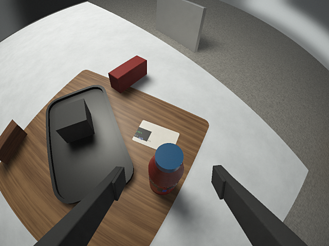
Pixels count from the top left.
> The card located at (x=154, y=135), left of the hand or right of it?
Left.
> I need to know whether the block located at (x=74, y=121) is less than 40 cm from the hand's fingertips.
Yes.
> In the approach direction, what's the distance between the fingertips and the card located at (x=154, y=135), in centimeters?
20.9 cm.
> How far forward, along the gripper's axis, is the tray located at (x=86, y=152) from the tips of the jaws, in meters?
0.166 m.
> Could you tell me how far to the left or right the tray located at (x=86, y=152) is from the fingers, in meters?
Left 0.164 m.
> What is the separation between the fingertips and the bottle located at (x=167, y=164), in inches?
1.4 in.
